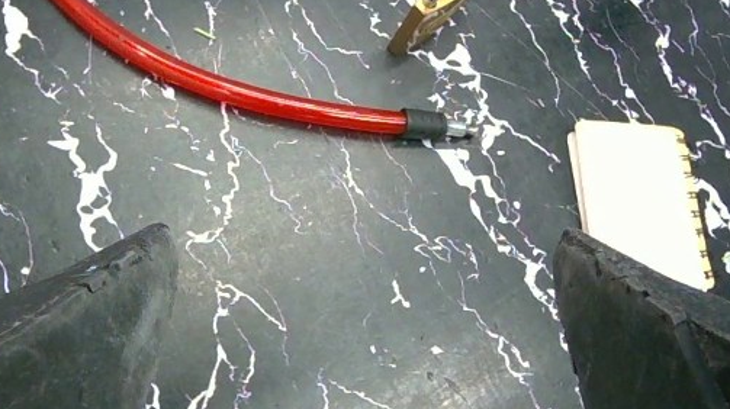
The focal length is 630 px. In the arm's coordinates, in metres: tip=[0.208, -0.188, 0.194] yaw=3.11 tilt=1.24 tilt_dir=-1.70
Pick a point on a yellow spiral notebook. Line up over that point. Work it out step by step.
Yellow spiral notebook: pixel (639, 203)
Spot straight below the gripper: (266, 316)
Gap right in the image: about 0.220 m
Gap up in the image: about 0.072 m
Image right, in the arm's axes = (cos(yaw), sin(yaw)) = (cos(3.11), sin(3.11)) = (-1.000, 0.032)
Image up, in the arm's axes = (-sin(yaw), cos(yaw)) = (-0.032, -1.000)
Move = gap right * image right + gap up * image up = 0.220 * (-1.000, 0.032) + 0.072 * (-0.032, -1.000) = (-0.222, -0.065) m
Goal = tip + move = (0.208, -0.188) + (-0.222, -0.065) = (-0.014, -0.253) m
Distance to move = sqrt((-0.222)^2 + (-0.065)^2) = 0.231 m
Lined up to begin with (within 0.02 m)? 0.231 >= 0.02, so no
